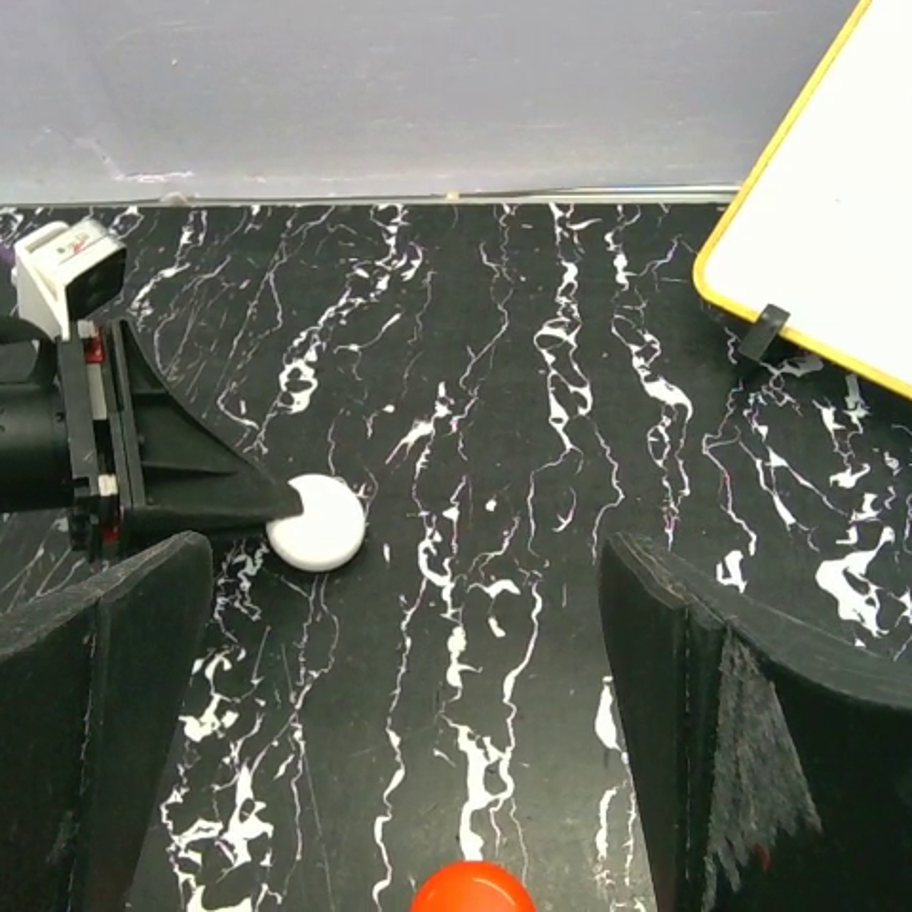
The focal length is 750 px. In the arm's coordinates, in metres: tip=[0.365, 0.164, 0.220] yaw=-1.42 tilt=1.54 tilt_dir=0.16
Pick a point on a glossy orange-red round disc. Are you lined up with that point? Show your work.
Glossy orange-red round disc: pixel (466, 884)
Spot straight below the gripper: (488, 800)
Gap right in the image ≈ -0.008 m
Gap up in the image ≈ -0.034 m
Image right, in the arm's axes = (cos(yaw), sin(yaw)) = (cos(-1.42), sin(-1.42)) = (0.150, -0.989)
Image up, in the arm's axes = (-sin(yaw), cos(yaw)) = (0.989, 0.150)
Move = gap right * image right + gap up * image up = -0.008 * (0.150, -0.989) + (-0.034) * (0.989, 0.150) = (-0.035, 0.003) m
Goal = tip + move = (0.365, 0.164) + (-0.035, 0.003) = (0.330, 0.167) m
Distance to move = sqrt((-0.035)^2 + 0.003^2) = 0.035 m
Lined up (within 0.02 m)? 0.035 >= 0.02, so no
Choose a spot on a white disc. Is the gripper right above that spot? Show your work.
White disc: pixel (318, 540)
Spot straight below the gripper: (488, 800)
Gap right in the image ≈ -0.076 m
Gap up in the image ≈ 0.118 m
Image right, in the arm's axes = (cos(yaw), sin(yaw)) = (cos(-1.42), sin(-1.42)) = (0.150, -0.989)
Image up, in the arm's axes = (-sin(yaw), cos(yaw)) = (0.989, 0.150)
Move = gap right * image right + gap up * image up = -0.076 * (0.150, -0.989) + 0.118 * (0.989, 0.150) = (0.105, 0.093) m
Goal = tip + move = (0.365, 0.164) + (0.105, 0.093) = (0.470, 0.257) m
Distance to move = sqrt(0.105^2 + 0.093^2) = 0.140 m
Lined up (within 0.02 m)? 0.140 >= 0.02, so no
